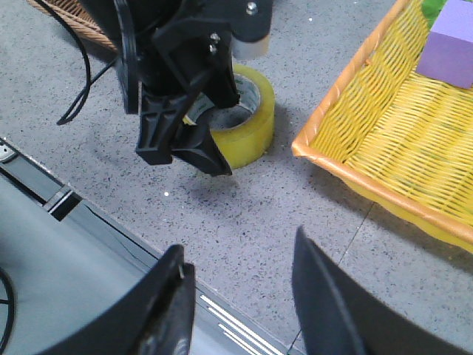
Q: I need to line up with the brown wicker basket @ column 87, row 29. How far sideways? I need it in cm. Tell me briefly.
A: 17.6 cm to the left, more or less.
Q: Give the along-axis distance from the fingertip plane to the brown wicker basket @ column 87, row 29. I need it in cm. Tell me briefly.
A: 35.7 cm.
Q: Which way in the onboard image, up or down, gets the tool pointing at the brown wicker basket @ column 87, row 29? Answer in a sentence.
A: The gripper should go up.
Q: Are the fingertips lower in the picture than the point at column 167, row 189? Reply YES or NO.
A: YES.
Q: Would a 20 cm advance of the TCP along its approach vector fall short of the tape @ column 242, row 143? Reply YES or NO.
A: YES
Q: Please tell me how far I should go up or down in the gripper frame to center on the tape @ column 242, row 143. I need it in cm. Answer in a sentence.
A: You'd move 3.0 cm down.
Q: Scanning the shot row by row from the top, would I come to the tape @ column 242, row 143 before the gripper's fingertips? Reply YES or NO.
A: YES.
